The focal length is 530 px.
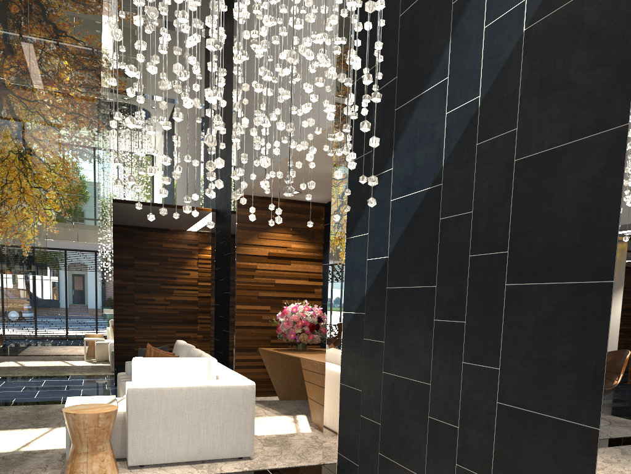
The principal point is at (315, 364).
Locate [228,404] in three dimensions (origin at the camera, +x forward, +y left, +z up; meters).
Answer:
(4.42, 0.73, -0.33)

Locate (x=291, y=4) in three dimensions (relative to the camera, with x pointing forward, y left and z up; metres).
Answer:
(5.10, 0.23, 3.45)

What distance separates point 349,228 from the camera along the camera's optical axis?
4.00 meters

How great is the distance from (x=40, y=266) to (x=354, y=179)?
5599mm

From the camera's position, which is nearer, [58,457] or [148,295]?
[58,457]

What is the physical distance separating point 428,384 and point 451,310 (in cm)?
46

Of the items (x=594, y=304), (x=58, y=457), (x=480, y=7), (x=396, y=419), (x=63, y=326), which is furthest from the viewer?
(x=63, y=326)

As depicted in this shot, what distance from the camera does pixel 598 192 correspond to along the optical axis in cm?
202

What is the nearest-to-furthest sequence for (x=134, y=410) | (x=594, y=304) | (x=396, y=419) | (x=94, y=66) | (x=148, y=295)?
(x=594, y=304)
(x=396, y=419)
(x=134, y=410)
(x=94, y=66)
(x=148, y=295)

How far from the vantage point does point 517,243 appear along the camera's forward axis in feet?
7.90

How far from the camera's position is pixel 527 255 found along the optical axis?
7.73 ft

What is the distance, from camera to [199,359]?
4557mm

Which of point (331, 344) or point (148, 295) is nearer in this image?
point (331, 344)

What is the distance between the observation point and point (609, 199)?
1.97 meters

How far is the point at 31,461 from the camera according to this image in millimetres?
4322

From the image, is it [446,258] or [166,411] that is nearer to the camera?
[446,258]

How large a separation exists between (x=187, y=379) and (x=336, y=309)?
1409mm

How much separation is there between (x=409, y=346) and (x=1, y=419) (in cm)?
471

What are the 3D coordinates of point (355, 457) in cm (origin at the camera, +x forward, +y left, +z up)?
(395, -30, -69)

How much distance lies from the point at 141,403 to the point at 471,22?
3304 mm

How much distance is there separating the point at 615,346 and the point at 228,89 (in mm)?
7131

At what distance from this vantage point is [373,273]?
367 centimetres

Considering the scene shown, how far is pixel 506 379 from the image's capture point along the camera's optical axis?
249cm
